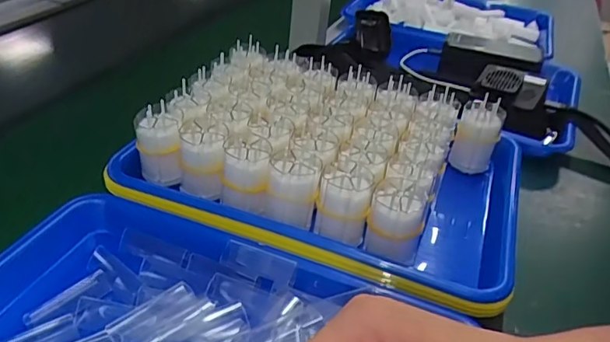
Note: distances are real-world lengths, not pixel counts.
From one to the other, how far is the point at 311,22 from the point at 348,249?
1.447 ft

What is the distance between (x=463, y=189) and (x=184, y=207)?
0.27 m

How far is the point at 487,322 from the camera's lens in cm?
36.1

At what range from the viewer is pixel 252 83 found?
499 millimetres

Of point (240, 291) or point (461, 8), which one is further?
point (461, 8)

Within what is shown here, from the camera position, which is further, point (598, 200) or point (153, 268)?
point (598, 200)

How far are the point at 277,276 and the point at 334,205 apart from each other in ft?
0.22

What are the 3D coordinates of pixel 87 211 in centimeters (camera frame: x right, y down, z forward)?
(-16.9, 3.1, 41.1)

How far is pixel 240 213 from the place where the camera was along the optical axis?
39.8cm

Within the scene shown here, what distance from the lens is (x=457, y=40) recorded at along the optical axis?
76.6 centimetres

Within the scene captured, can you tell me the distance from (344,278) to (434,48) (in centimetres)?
50.8

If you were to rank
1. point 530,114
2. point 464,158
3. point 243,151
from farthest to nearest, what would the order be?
point 530,114, point 464,158, point 243,151

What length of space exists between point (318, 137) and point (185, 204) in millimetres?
120

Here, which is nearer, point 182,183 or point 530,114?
point 182,183

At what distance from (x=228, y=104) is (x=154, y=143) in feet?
0.25

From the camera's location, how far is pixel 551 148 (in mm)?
576

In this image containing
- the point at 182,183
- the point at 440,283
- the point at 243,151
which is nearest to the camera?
the point at 440,283

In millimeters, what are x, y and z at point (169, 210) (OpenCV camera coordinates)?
(-106, 31, 414)

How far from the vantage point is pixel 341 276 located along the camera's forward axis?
1.228 ft

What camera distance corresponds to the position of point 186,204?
410 millimetres

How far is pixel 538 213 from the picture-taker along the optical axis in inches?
20.69

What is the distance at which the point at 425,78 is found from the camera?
66.5cm

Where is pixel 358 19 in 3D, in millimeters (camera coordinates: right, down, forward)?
(84, -238, 830)
